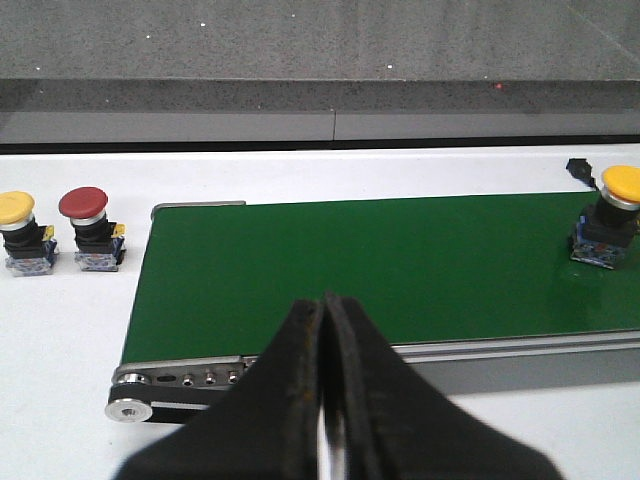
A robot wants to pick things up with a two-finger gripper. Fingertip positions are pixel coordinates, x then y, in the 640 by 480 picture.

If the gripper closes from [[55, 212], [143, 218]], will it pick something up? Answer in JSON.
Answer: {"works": true}

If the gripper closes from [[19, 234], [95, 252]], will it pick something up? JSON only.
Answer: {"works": false, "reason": "slips"}

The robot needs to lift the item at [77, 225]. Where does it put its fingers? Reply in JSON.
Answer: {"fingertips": [[55, 238], [127, 215]]}

